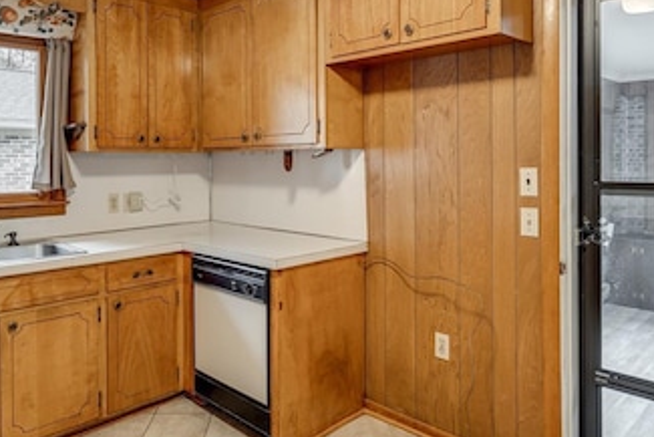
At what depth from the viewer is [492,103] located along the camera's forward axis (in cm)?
240

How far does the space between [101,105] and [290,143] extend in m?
1.08

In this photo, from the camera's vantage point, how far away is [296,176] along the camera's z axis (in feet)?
10.6

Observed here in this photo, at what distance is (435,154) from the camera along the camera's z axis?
103 inches

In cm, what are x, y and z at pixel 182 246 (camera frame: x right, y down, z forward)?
(-79, 14, 295)

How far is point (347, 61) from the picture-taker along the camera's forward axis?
2.59 m

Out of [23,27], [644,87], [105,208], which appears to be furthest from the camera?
[105,208]

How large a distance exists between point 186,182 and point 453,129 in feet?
6.23

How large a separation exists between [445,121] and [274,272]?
1.05 m

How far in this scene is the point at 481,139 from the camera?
245 centimetres

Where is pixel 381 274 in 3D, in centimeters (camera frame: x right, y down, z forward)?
(27, 28, 291)

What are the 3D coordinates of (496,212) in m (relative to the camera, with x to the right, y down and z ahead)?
(0.71, -0.04, 2.44)

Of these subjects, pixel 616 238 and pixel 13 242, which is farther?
pixel 13 242

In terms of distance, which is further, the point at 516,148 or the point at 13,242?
the point at 13,242

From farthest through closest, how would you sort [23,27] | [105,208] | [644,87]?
[105,208]
[23,27]
[644,87]

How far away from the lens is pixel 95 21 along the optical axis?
9.25ft

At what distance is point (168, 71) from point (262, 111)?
27.9 inches

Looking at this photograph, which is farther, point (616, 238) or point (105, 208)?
point (105, 208)

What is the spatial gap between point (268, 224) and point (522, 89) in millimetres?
1711

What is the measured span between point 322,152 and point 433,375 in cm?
124

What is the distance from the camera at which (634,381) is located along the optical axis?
7.61 feet

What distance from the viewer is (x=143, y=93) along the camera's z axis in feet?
10.1

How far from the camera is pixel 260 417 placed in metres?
2.65
